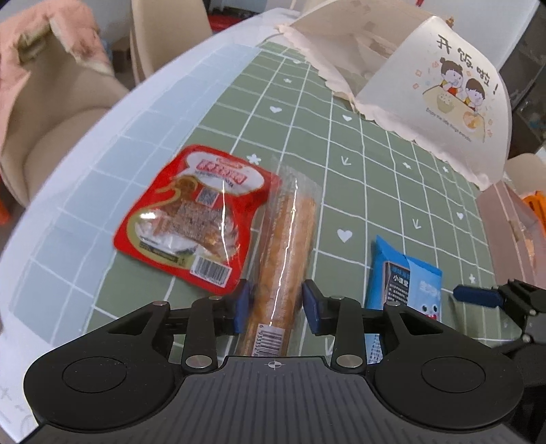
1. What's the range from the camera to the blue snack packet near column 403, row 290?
roughly 7.6 inches
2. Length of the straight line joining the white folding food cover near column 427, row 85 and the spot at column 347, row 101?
roughly 6.1 inches
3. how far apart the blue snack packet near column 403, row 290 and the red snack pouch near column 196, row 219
roughly 6.9 inches
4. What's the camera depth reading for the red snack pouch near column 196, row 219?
roughly 6.9 inches
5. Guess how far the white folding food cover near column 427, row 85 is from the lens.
roughly 13.0 inches
